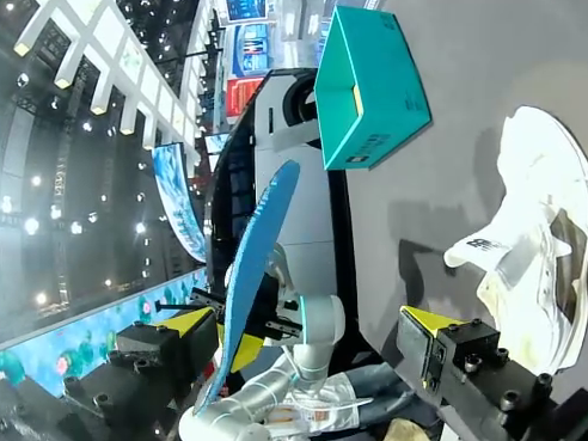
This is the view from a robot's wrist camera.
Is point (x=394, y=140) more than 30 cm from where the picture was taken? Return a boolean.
True
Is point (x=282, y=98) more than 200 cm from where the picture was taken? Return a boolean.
True
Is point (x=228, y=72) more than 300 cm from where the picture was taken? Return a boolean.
True
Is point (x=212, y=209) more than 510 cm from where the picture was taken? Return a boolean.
False
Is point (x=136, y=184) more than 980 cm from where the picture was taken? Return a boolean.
False
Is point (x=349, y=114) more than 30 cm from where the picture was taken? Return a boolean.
True
